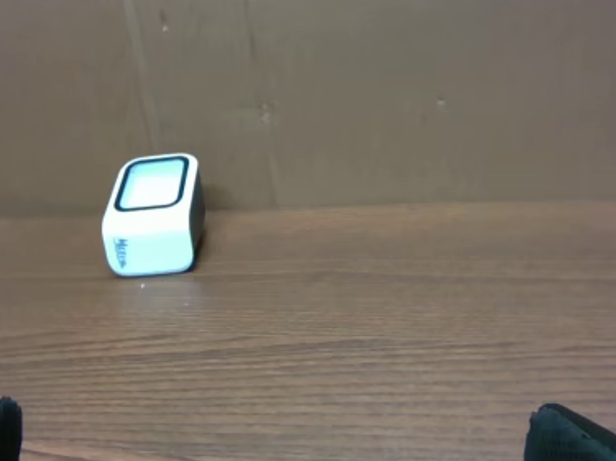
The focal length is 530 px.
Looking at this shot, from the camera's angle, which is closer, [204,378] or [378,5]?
[204,378]

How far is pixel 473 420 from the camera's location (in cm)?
32.9

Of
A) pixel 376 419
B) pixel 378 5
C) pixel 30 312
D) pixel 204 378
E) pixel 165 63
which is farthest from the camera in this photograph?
pixel 165 63

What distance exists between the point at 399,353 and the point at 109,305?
271 mm

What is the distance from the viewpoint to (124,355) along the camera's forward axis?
1.371 ft

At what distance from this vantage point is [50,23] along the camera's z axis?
604 mm

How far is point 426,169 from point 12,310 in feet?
1.496

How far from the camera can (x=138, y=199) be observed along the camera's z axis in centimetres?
53.3

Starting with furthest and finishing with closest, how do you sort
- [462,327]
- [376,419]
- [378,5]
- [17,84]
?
1. [17,84]
2. [378,5]
3. [462,327]
4. [376,419]

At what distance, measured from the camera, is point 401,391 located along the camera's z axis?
0.357 metres

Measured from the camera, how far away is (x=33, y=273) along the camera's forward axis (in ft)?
1.845

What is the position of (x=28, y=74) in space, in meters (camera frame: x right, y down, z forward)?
(-0.346, -0.194, 0.638)

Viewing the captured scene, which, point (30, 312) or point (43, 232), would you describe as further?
point (43, 232)

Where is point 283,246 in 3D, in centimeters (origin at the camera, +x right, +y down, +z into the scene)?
(-2.7, 1.7, 56.2)

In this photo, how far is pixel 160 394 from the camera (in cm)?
37.3

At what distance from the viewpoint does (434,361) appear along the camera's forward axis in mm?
379

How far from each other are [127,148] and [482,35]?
427 mm

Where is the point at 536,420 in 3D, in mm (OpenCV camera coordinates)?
(40, 33, 95)

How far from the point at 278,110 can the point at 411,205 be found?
7.37 inches

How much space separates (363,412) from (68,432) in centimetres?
19.8

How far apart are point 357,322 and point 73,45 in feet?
1.536

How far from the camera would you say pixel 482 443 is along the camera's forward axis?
31.3 centimetres

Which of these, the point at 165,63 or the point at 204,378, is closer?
the point at 204,378
